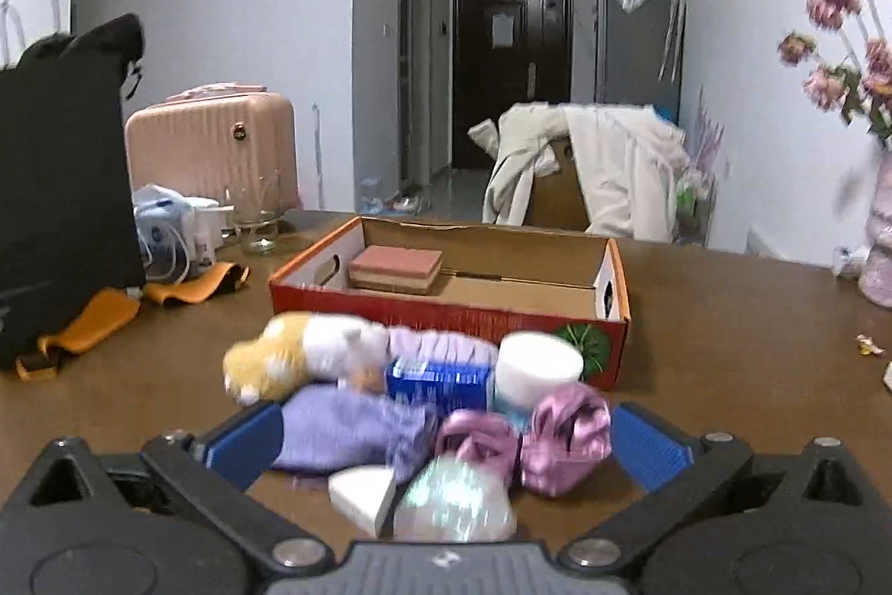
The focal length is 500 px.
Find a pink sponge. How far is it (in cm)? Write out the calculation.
Location: (395, 267)
Edge pixels: (348, 265), (439, 273)
Span in the image = sqrt((439 - 348)^2 + (273 - 265)^2) = 91 px
Actual span: about 11.0 cm
Distance = focal length * actual span / span in the image = 500 * 11.0 / 91 = 60.4 cm
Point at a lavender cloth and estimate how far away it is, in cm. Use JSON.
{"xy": [345, 434], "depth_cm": 31.5}
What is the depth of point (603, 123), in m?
1.234
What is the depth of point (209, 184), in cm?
75.9
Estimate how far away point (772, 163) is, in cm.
129.9
